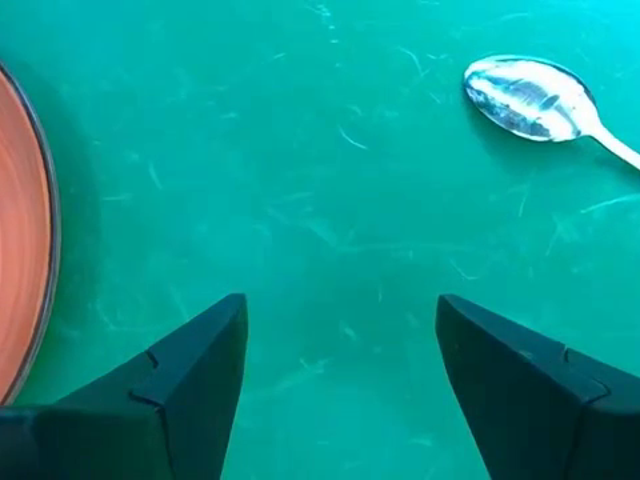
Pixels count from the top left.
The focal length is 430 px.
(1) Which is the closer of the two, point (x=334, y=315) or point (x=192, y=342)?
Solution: I'd say point (x=192, y=342).
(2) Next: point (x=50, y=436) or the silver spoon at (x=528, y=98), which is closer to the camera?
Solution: Closer: point (x=50, y=436)
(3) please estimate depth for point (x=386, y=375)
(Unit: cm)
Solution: Maybe 20.3 centimeters.
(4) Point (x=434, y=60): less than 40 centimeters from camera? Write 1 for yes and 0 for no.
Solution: 1
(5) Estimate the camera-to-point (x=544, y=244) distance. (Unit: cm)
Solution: 20.4 centimeters from the camera.
